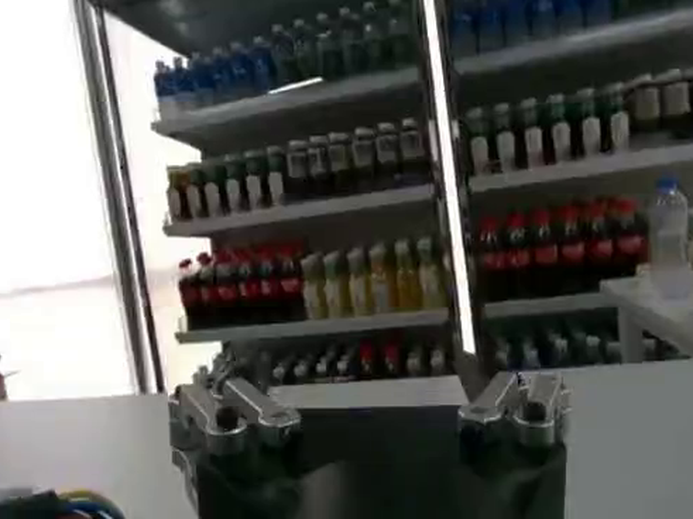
Operator: Which of the spot at pixel (13, 288) and the spot at pixel (232, 40) is at the front, depth-wise? Answer in a sentence.
Robot: Of the spot at pixel (13, 288) and the spot at pixel (232, 40), the one in front from the camera's view is the spot at pixel (232, 40).
Operator: How far away from the viewer does the spot at pixel (23, 226) sit, in m? Answer in a sentence.
Robot: The photo places the spot at pixel (23, 226) at a depth of 2.47m.
Operator: how far apart the spot at pixel (232, 40) and the spot at pixel (23, 226)
Give it in m. Reply in plain English.
Robot: Straight-line distance, the spot at pixel (232, 40) to the spot at pixel (23, 226): 1.61m.
Operator: In this picture, how far from the camera is the spot at pixel (43, 346), in m? Answer in a sentence.
Robot: The camera is separated from the spot at pixel (43, 346) by 2.53m.
Operator: By how much does the camera's distance to the spot at pixel (31, 191) exceed its distance to the spot at pixel (181, 179), in m? Answer in a sentence.
Robot: Taking the spot at pixel (181, 179) as the reference, the spot at pixel (31, 191) is farther away by 0.89m.
